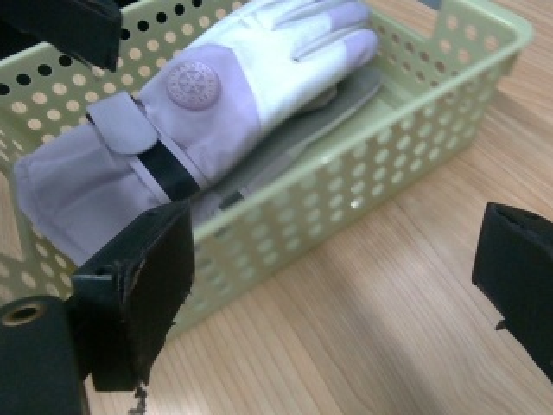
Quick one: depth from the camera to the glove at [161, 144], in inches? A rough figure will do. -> 8 in
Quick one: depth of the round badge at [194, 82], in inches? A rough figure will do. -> 9 in
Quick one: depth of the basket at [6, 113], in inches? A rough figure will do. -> 10 in
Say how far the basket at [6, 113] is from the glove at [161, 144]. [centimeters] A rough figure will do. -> 15 cm
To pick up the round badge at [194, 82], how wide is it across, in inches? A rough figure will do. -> 1 in
